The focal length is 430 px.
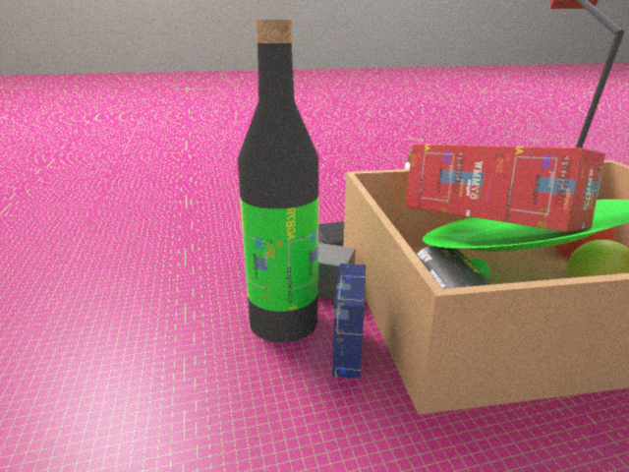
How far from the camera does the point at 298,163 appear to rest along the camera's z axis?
37.5 centimetres

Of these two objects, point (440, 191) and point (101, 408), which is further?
point (440, 191)

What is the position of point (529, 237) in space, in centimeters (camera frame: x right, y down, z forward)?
(23.0, 0.2, 46.5)

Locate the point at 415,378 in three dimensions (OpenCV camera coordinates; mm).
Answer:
(86, 121, 371)

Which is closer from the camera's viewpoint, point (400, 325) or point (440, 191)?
point (400, 325)

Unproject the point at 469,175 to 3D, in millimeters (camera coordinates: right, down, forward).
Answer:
(167, -65, 467)

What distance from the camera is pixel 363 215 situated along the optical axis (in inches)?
20.06

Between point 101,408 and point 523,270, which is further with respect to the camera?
point 523,270

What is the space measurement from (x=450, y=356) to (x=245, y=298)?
0.26 metres

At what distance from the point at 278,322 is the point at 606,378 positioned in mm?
304

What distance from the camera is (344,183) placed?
90.8 cm

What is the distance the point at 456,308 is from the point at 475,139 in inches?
41.90

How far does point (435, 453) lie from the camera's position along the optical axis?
0.34 m

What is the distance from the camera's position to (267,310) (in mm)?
436

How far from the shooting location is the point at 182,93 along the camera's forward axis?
2.07 metres

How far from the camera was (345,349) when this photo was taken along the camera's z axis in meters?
0.39

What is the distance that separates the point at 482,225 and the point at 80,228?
0.61 meters

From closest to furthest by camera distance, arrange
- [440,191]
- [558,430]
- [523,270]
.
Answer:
[558,430] < [440,191] < [523,270]

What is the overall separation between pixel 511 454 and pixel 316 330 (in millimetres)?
212

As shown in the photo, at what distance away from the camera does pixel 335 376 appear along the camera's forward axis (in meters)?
0.41

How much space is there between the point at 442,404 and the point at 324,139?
991mm

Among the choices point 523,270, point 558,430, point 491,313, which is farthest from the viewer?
point 523,270

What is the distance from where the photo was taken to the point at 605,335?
36.2cm
